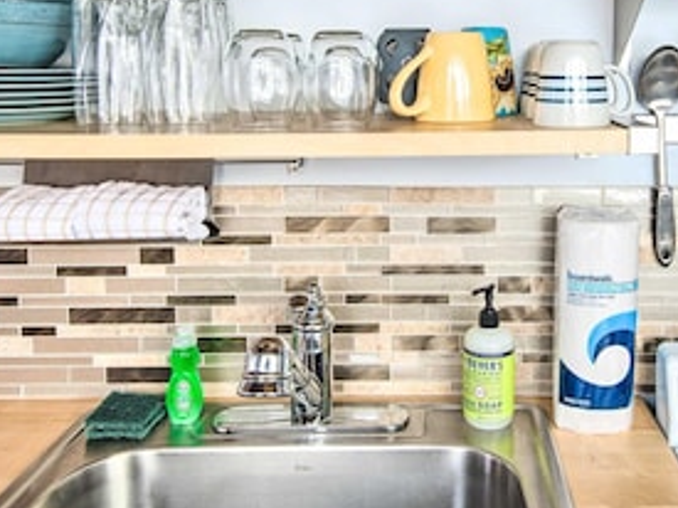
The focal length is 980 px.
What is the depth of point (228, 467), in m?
1.165
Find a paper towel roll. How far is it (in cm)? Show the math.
Pixel: (595, 319)
Edges: (592, 432), (597, 208)
Apparent span = √((597 − 592)² + (432 − 208)²) = 224 px
Real span ≈ 27.0 cm
Distance = focal length × real span / apparent span = 980 × 27.0 / 224 = 118.1 cm
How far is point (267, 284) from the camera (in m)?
1.272
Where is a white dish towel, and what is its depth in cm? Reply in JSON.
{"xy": [94, 213], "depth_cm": 117.6}
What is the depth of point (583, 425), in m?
1.189
